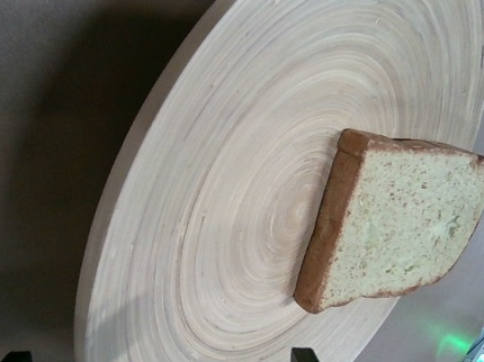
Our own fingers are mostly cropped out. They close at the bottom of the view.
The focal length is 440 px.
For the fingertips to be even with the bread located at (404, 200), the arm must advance four inches.
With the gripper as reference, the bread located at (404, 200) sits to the right.
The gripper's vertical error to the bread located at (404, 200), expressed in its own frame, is two inches up.
